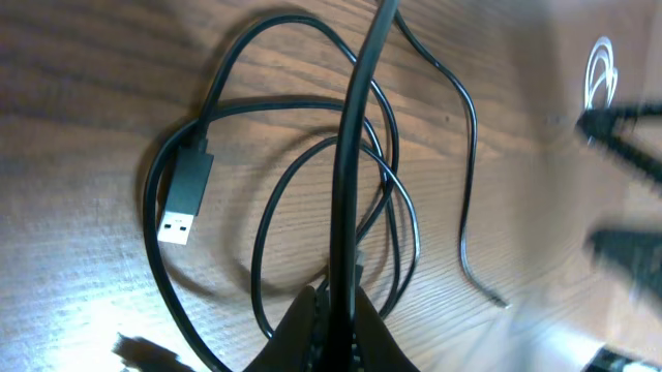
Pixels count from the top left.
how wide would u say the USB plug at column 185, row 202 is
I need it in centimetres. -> I'd put it at 1.4 centimetres.
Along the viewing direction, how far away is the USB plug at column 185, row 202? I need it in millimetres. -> The USB plug at column 185, row 202 sits about 140 millimetres away.
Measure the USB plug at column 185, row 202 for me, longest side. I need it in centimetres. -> Looks like 4.9 centimetres.
